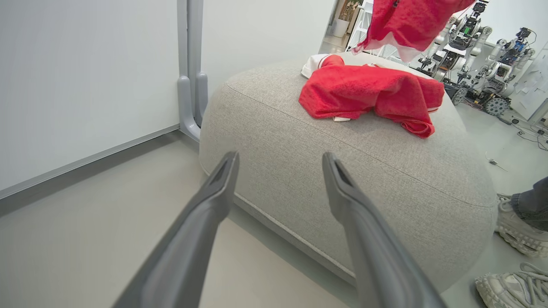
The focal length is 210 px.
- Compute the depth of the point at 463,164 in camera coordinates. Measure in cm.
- roughly 31.5 cm
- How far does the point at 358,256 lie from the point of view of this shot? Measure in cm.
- roughly 6.7 cm
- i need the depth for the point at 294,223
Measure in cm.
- roughly 40.6 cm
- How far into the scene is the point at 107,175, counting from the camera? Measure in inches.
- roughly 22.2 in
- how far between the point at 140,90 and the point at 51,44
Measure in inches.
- roughly 7.8 in
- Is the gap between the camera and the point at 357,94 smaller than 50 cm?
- yes
